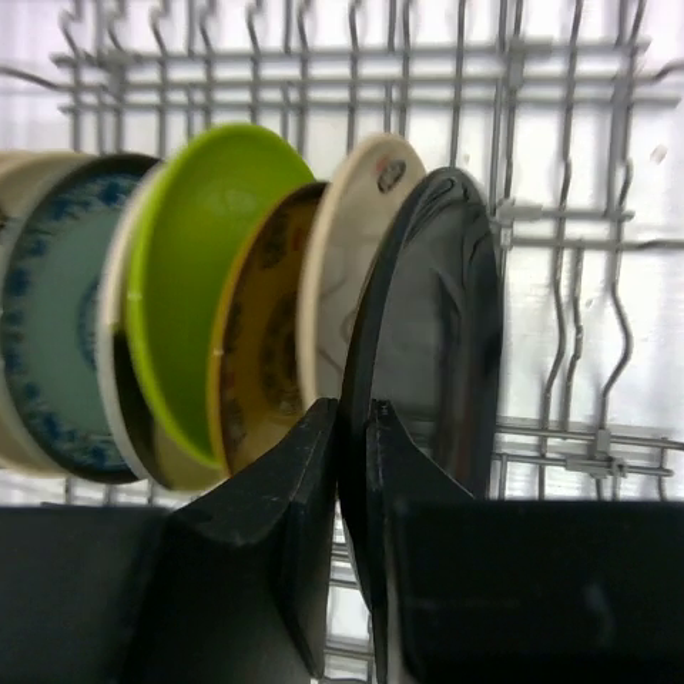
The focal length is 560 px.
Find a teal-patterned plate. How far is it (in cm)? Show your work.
Pixel: (43, 298)
Edges: (57, 462), (75, 170)
Apparent size = sqrt((75 - 57)^2 + (462 - 170)^2) = 293 px
Actual size: about 11.7 cm
Depth = focal length * actual size / apparent size = 560 * 11.7 / 293 = 22.4 cm
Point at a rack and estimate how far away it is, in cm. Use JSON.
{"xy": [150, 71], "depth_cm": 32.1}
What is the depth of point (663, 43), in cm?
27.6
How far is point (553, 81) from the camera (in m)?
0.283
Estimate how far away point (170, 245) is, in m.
0.196
